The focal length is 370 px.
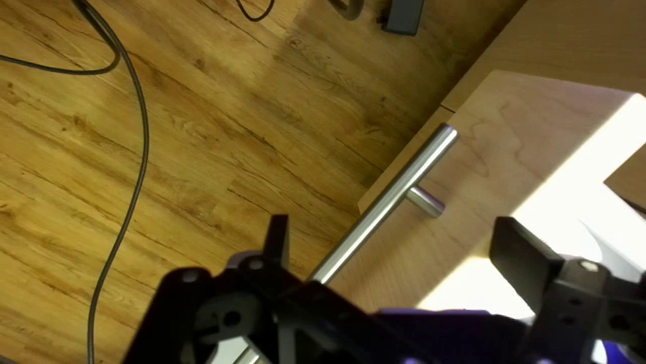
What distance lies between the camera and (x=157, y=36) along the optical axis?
0.879 metres

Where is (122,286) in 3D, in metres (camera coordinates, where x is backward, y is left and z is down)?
(-1.119, 0.605, 0.310)

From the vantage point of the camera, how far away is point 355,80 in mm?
920

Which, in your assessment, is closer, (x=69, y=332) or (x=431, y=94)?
(x=431, y=94)

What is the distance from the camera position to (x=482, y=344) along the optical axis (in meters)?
0.086

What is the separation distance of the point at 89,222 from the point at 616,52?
122.0 centimetres

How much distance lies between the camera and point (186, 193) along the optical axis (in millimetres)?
1020

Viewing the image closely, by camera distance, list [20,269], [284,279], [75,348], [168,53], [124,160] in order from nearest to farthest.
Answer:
1. [284,279]
2. [168,53]
3. [124,160]
4. [20,269]
5. [75,348]

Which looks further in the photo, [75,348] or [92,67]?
[75,348]

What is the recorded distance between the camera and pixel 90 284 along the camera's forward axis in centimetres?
111.3

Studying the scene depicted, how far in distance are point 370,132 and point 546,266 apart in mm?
861

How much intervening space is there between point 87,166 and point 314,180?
0.606m

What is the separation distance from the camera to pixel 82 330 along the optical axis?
1169 millimetres

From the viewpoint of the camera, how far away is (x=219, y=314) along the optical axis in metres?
0.111

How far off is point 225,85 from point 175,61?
5.05 inches

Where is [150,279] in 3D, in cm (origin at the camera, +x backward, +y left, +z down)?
(-111.3, 51.7, 28.7)

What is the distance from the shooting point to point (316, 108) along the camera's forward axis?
94.4cm

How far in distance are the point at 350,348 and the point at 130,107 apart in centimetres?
101.7

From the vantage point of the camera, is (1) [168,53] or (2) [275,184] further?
(2) [275,184]

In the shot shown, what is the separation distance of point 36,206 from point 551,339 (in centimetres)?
127.0

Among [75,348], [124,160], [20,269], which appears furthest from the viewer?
[75,348]

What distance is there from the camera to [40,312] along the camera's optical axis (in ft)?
3.750

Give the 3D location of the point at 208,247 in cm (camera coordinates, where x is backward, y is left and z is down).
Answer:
(-108.0, 33.4, 18.6)
